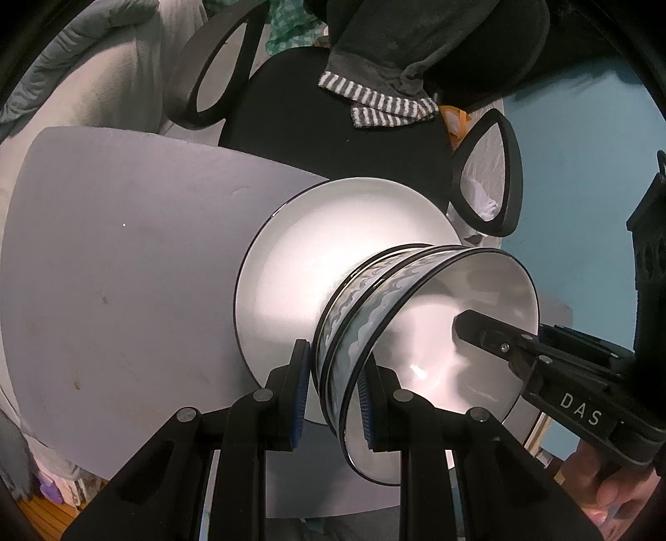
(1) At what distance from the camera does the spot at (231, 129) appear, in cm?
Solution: 36.0 cm.
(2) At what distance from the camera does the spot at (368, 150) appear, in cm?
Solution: 43.3 cm.
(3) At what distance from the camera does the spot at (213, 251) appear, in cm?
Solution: 18.6 cm.
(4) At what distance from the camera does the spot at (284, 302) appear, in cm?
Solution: 15.4 cm.
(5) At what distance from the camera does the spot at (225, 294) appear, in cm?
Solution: 19.3 cm.
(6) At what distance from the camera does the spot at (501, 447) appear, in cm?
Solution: 4.9 cm.
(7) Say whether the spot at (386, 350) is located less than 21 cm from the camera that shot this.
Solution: Yes.
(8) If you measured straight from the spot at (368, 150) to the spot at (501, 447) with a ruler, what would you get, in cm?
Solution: 48.3 cm.
